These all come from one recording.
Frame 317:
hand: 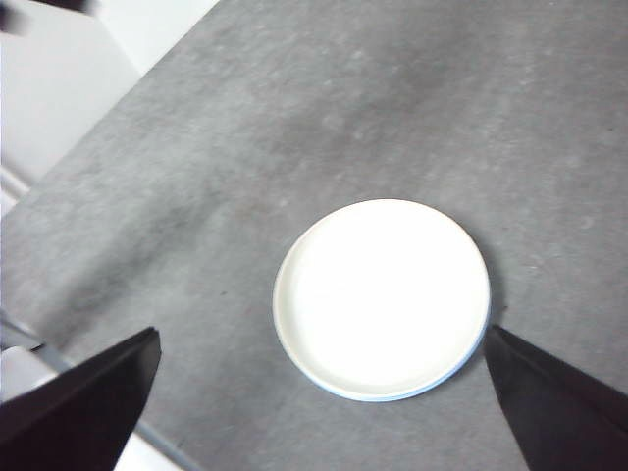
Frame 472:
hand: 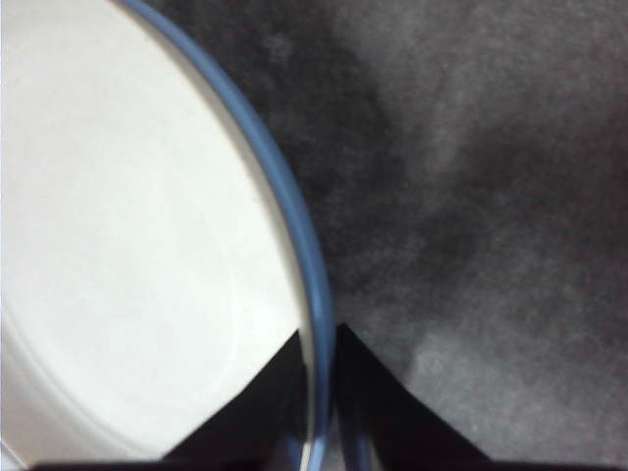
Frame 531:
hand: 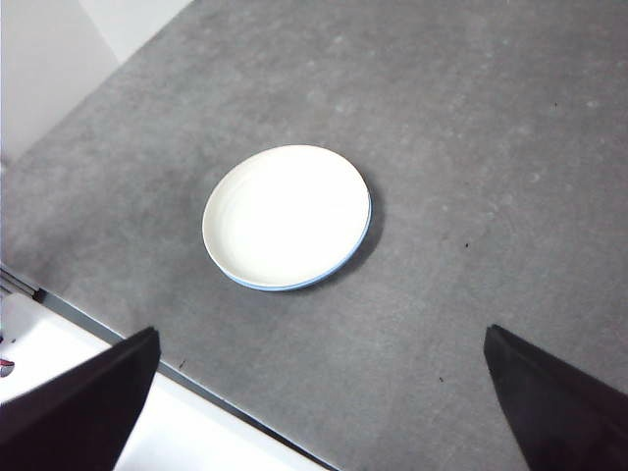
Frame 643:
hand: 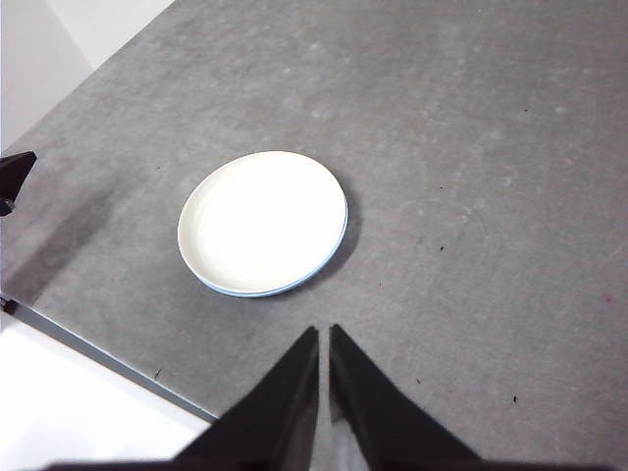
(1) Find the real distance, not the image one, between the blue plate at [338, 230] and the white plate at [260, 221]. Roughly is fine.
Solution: approx. 106 mm
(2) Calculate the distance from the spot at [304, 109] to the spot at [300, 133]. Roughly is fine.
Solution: approx. 54 mm
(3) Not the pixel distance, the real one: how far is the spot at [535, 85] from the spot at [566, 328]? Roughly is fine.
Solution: approx. 345 mm
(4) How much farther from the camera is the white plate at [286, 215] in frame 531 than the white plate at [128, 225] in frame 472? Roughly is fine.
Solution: 394 mm
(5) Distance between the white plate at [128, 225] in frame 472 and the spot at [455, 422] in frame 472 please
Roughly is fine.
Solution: approx. 123 mm
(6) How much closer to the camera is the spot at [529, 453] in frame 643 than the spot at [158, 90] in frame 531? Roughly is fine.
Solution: 443 mm
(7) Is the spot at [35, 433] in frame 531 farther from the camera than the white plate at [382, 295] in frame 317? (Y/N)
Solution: N
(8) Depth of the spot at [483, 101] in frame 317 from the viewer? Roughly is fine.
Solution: approx. 550 mm
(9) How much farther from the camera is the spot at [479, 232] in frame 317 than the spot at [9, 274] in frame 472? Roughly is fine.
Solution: 257 mm
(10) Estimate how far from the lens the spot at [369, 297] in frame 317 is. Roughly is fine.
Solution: approx. 444 mm
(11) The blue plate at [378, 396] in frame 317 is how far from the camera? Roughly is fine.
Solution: approx. 375 mm
